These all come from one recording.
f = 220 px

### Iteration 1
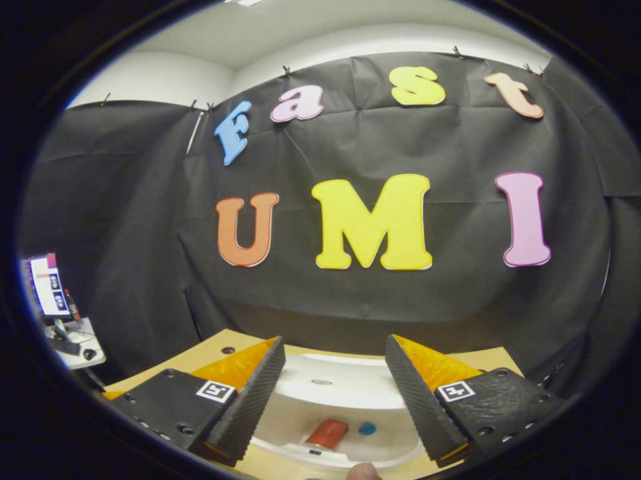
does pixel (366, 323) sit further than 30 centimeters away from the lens yes

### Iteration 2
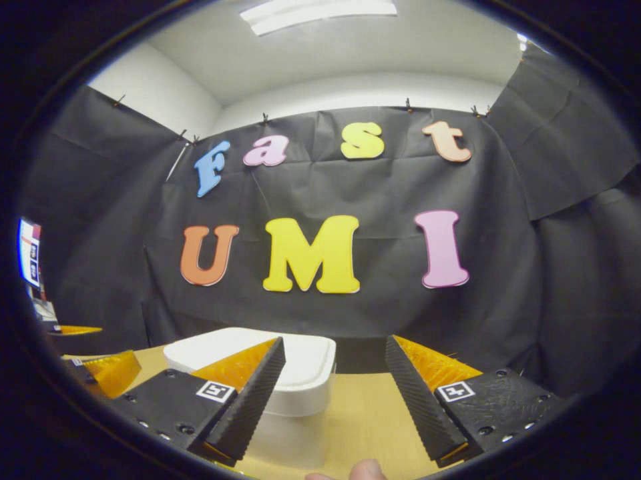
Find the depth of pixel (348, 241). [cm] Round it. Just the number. 71
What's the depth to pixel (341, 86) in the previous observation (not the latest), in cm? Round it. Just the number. 60
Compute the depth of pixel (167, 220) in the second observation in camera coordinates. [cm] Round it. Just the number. 91
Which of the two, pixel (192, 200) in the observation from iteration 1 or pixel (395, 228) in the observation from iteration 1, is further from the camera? pixel (192, 200) in the observation from iteration 1
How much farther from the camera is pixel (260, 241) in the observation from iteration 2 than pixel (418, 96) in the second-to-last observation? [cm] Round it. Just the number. 30
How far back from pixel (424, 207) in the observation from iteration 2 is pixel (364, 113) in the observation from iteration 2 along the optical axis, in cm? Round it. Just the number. 19
